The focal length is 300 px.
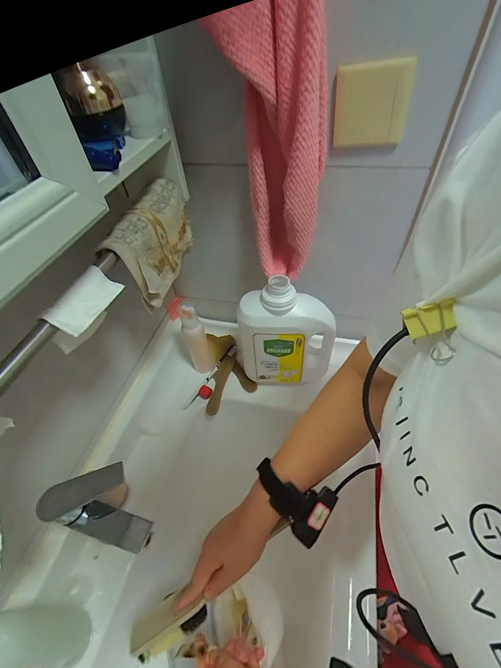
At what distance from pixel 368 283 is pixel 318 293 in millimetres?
97

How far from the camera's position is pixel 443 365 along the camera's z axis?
204 mm

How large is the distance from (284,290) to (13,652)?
52.4 cm

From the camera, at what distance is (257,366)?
1.978 ft

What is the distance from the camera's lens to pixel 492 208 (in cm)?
17.7

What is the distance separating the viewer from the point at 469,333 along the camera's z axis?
7.32 inches

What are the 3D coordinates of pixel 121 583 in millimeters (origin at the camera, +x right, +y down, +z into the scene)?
(-211, 408, 496)

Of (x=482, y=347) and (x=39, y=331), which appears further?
(x=39, y=331)

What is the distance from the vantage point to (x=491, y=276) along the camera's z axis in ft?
0.586

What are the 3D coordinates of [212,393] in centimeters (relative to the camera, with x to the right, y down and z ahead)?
(-8.2, 12.9, 65.4)

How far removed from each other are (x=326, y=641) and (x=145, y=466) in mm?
392

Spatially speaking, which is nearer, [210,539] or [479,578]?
[479,578]

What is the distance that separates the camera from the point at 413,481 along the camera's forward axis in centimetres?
20.0

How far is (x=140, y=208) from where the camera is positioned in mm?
402

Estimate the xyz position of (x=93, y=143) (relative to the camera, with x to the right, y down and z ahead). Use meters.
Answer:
(-0.179, -0.216, 0.343)

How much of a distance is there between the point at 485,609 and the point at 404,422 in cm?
10.0

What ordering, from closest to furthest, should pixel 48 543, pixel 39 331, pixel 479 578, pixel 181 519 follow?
pixel 479 578 → pixel 39 331 → pixel 48 543 → pixel 181 519

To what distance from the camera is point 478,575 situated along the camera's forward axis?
0.517 ft

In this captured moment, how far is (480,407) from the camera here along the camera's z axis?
0.172 m

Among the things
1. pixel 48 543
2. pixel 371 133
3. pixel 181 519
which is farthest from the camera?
pixel 181 519

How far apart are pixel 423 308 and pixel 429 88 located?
0.316 m

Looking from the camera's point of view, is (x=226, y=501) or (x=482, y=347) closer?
(x=482, y=347)

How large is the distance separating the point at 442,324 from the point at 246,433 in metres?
0.571
